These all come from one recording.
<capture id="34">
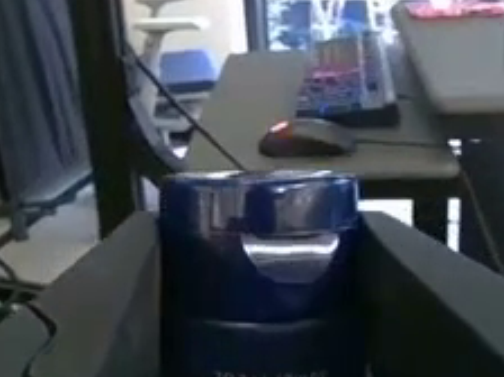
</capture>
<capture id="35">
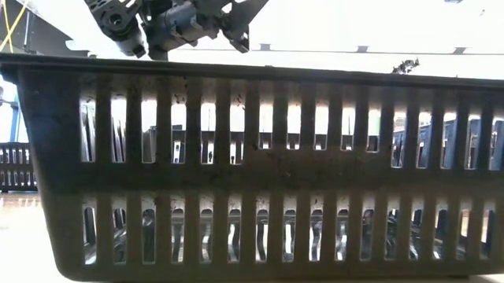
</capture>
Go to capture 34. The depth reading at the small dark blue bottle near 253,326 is 10.0 cm.
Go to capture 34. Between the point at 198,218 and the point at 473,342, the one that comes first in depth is the point at 473,342.
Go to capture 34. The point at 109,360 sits 6.7 cm from the camera.
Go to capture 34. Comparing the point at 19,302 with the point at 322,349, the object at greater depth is the point at 19,302.
